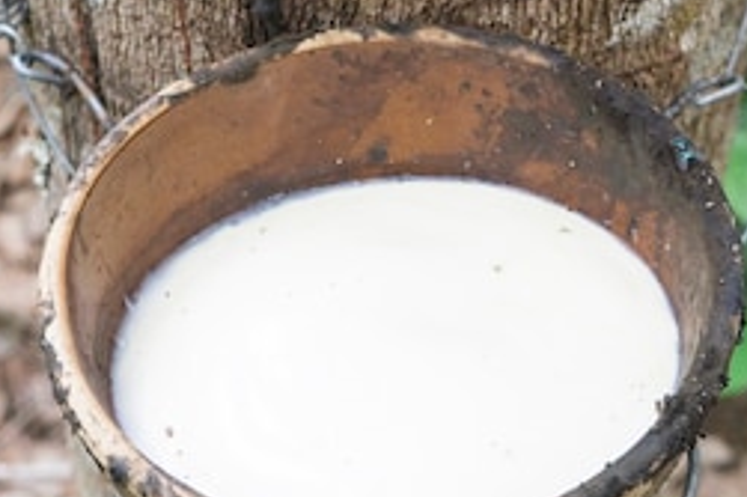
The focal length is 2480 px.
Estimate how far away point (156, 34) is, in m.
0.520
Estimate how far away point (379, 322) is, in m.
0.491
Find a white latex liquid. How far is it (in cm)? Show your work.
Pixel: (397, 358)
Edge pixels: (111, 376), (677, 334)
Size in the image = sqrt((677 - 111)^2 + (376 - 334)^2) = 568 px
Real size: about 11.0 cm
Depth = focal length * real size / size in the image = 2480 * 11.0 / 568 = 48.0 cm
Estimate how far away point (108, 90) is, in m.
0.539
